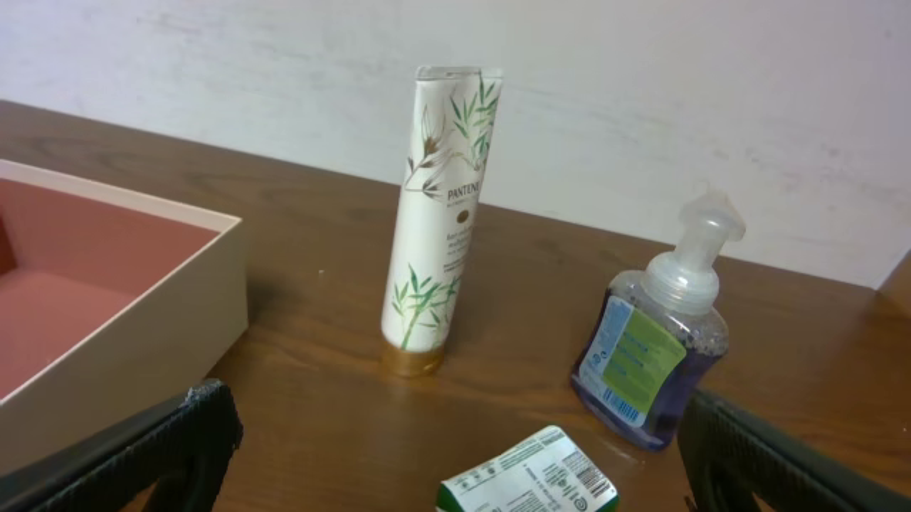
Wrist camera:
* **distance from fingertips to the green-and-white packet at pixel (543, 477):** 0.186 meters
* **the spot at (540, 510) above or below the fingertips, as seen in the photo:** below
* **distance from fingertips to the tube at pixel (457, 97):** 0.198 meters
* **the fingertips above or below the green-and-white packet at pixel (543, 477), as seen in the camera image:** above
